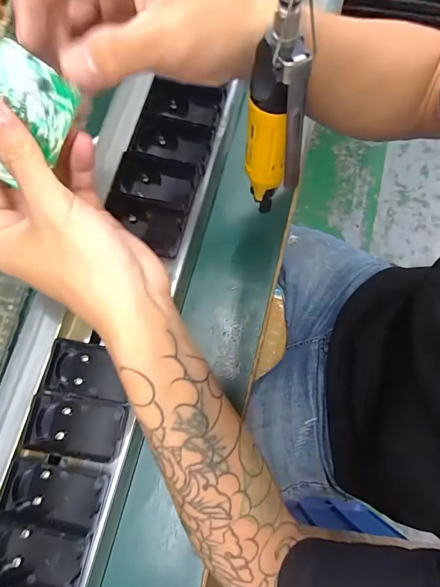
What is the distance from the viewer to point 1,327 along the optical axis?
1.100 ft

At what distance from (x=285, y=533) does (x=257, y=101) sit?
29.1cm

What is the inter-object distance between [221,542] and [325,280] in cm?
45.8

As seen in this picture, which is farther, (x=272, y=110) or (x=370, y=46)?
(x=370, y=46)

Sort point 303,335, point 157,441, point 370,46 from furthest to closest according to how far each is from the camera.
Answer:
point 303,335 > point 370,46 > point 157,441

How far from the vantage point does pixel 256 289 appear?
36.6 cm

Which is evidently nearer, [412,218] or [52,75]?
[52,75]

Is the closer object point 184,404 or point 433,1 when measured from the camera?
point 184,404

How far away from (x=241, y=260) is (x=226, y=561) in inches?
10.63

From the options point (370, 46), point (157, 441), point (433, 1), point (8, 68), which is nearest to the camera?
point (8, 68)

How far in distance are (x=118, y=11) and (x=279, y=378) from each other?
1.462 feet

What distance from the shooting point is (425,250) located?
116.7cm

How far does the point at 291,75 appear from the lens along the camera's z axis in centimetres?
19.6

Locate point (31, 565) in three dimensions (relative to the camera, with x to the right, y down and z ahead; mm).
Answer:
(-137, 199, 233)

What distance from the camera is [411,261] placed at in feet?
3.79

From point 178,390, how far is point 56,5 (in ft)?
0.69

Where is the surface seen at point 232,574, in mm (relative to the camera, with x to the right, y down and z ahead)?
(9, 191, 215)

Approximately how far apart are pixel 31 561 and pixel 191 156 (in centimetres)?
37.1

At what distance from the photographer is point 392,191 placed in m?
1.25

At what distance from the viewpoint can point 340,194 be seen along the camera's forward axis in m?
1.23

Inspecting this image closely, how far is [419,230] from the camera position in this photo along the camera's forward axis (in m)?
1.20

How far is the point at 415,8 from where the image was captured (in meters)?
1.23

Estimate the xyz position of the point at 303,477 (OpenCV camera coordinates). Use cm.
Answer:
(11.7, 25.7, 45.4)
